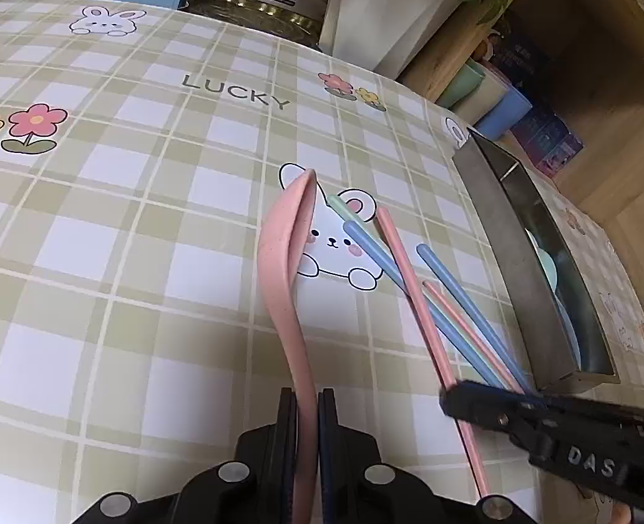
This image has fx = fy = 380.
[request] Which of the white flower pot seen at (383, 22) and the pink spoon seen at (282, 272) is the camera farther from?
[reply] The white flower pot
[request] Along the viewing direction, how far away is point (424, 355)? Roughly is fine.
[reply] 21cm
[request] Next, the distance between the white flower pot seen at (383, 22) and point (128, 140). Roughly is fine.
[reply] 35cm
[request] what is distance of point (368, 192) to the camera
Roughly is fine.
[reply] 28cm
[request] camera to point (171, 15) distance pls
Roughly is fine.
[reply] 35cm
